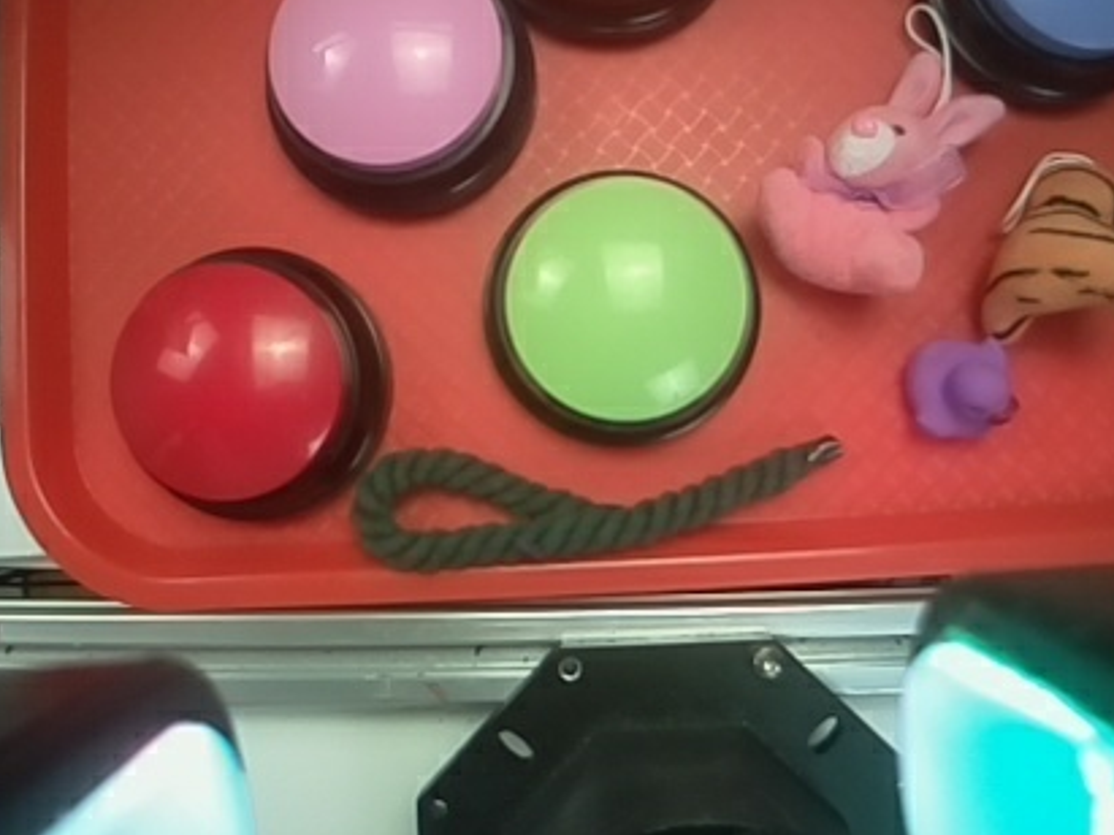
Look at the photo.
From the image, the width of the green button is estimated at 3.2 in.
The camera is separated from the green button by 10.4 in.
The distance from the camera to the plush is 10.6 in.
